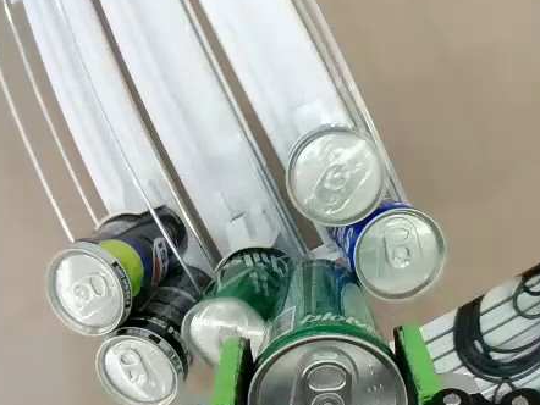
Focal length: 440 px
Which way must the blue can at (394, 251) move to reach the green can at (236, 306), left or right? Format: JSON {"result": "left"}
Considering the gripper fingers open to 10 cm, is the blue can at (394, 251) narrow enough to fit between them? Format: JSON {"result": true}
